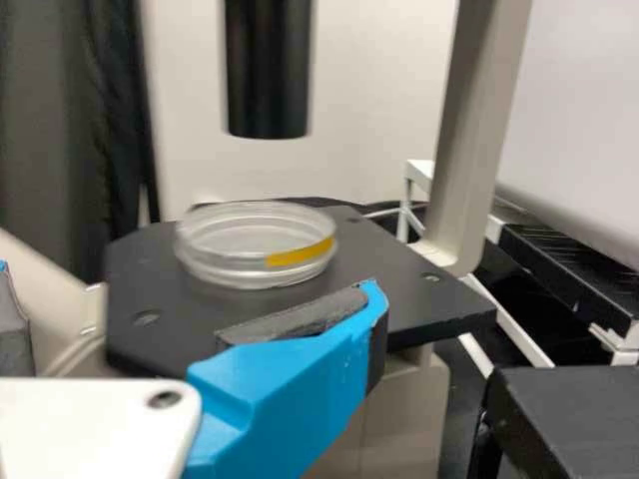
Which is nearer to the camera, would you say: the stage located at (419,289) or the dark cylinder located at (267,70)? The dark cylinder
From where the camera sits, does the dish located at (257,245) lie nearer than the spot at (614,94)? Yep
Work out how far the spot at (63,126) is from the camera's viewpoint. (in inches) Approx. 30.7in
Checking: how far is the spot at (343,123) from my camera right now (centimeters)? Approx. 97.1cm
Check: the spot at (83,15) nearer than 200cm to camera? Yep
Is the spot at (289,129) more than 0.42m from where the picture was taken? Nope
